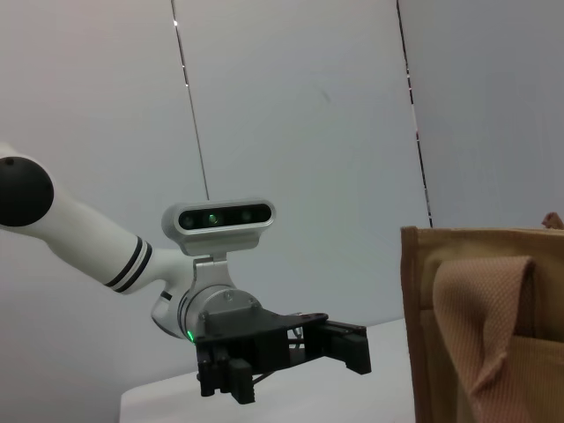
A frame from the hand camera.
Say whether the surface at (50, 186) is located less than 40 cm from the camera that shot this. (Y/N)
=> N.
Say whether the surface at (147, 294) is located less than 50 cm from the camera that shot this. (Y/N)
=> N.
Say whether the surface at (204, 30) is located less than 60 cm from the camera that shot this. (Y/N)
=> N.
Say whether the surface at (339, 271) is located less than 200 cm from the camera that shot this. (Y/N)
=> Y.
Say whether the surface at (57, 107) is located less than 40 cm from the camera that shot this. (Y/N)
=> N.
Say whether the surface at (15, 272) is located less than 45 cm from the camera that shot this. (Y/N)
=> N.
Tell me the distance from the viewpoint to the surface at (365, 308). (in centimeters) Reply in plain English.
=> The image puts the surface at (365, 308) at a depth of 98.1 cm.
